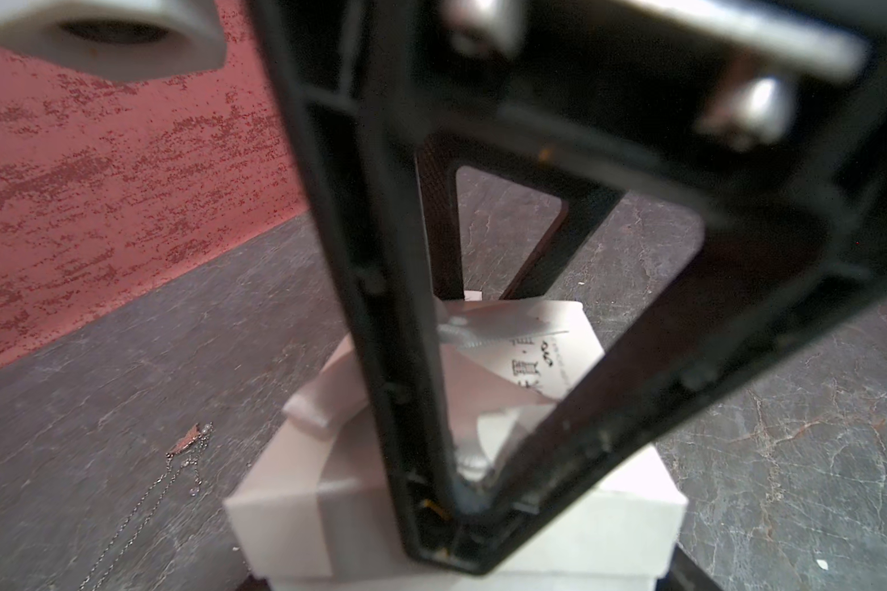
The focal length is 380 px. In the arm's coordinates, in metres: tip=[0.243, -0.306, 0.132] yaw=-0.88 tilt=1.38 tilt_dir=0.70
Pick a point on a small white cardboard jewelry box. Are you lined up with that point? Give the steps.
Small white cardboard jewelry box: at (310, 505)
Where the gripper would land if it went straight down: below the picture
Error right in the picture ≈ -0.024 m
Error up in the picture ≈ -0.011 m, after correcting for the viewing angle (in raw pixels, the point is above the landing spot)
Picture right, in the arm's axes = (cos(yaw), sin(yaw)) = (cos(-0.88), sin(-0.88)) = (0.637, -0.771)
Picture up, in the arm's axes = (-sin(yaw), cos(yaw)) = (0.771, 0.637)
Move = error right × picture right + error up × picture up = -0.024 × (0.637, -0.771) + (-0.011) × (0.771, 0.637) = (-0.024, 0.011) m
New position = tip + move = (0.243, -0.306) + (-0.024, 0.011) = (0.219, -0.295) m
Distance to move = √((-0.024)² + 0.011²) = 0.026 m
Lined up (within 0.02 m)? 0.026 ≥ 0.02, so no
